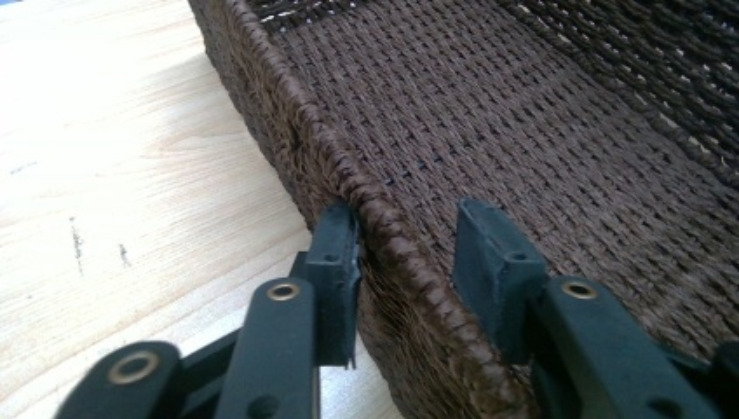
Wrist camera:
The camera is separated from point (33, 327) by 0.18 m.
Point (487, 259) lies at roughly 0.08 m from the camera.
In the comparison between point (694, 329) and point (326, 219), the closer to the camera is point (326, 219).
By my estimate, point (494, 386) is 0.06 m from the camera.
Point (358, 210) appears at a camera distance of 0.10 m.
Point (187, 341) has a depth from the camera of 0.18 m.
